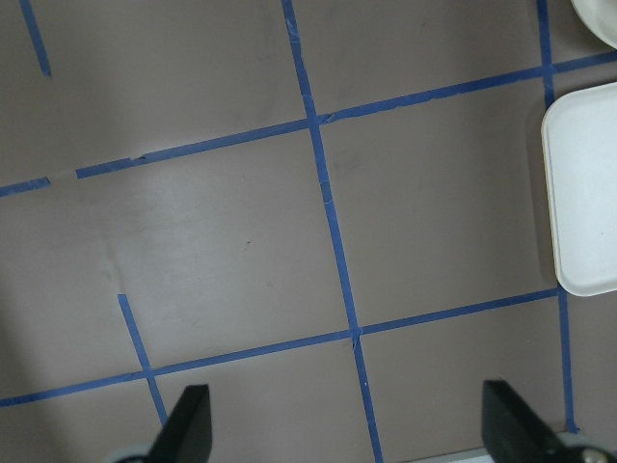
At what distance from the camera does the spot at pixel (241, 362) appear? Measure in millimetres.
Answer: 523mm.
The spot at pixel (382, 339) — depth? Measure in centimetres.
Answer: 51.8cm.
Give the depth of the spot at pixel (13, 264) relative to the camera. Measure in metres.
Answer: 0.489m.
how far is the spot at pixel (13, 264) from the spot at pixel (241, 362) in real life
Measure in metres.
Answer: 0.274m.
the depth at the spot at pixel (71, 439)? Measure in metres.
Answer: 0.548m.
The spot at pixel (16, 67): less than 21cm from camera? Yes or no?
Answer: No.
